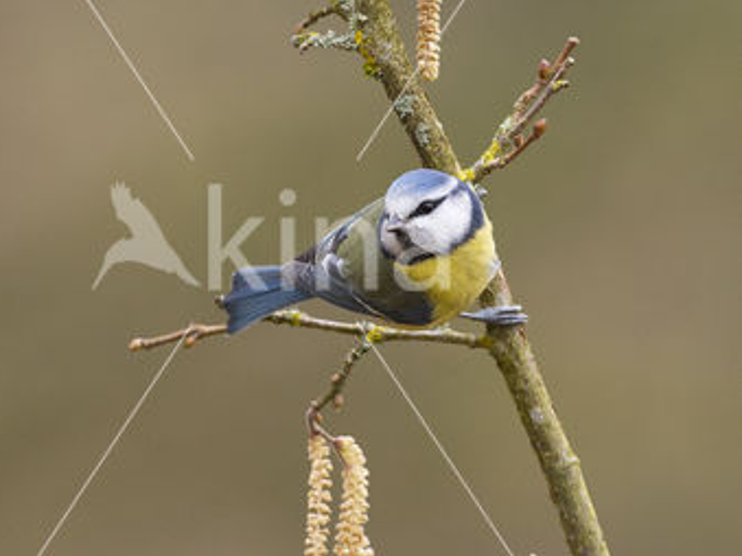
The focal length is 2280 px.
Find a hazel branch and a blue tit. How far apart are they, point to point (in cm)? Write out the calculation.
Hazel branch: pixel (320, 327), depth ~ 73.2 cm
Blue tit: pixel (388, 261), depth ~ 86.4 cm
Gap in the image plane ~ 3.5 cm
Depth gap = 86.4 - 73.2 = 13.2 cm
Total distance = sqrt(gap in the image plane**2 + depth gap**2) = sqrt(3.5**2 + 13.2**2) = 13.7 cm
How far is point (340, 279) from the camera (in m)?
0.872
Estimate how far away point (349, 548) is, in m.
0.707
